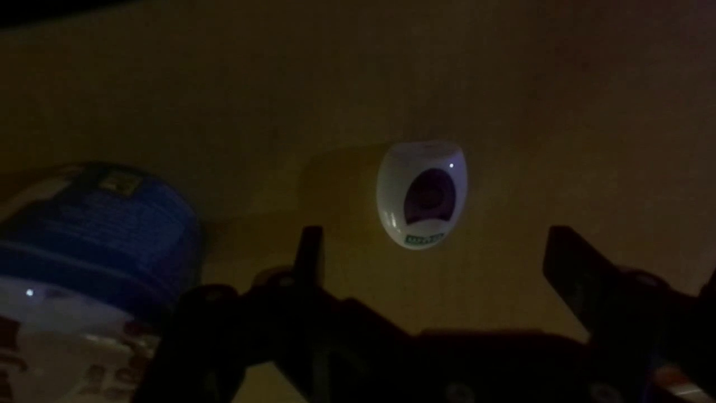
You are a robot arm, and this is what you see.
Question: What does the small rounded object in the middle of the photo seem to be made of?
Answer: It seems to be made of glossy plastic.

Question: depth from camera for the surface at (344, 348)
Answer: 8.5 cm

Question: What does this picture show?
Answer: A small, rounded white object with a dark oval area lies on a brownish surface between dark gripper fingers, with a blue-and-white container at the left.

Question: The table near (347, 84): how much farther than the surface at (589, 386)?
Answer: 9.6 cm

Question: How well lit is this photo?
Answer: Very dimly lit

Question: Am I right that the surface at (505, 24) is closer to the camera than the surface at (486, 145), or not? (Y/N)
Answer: Y

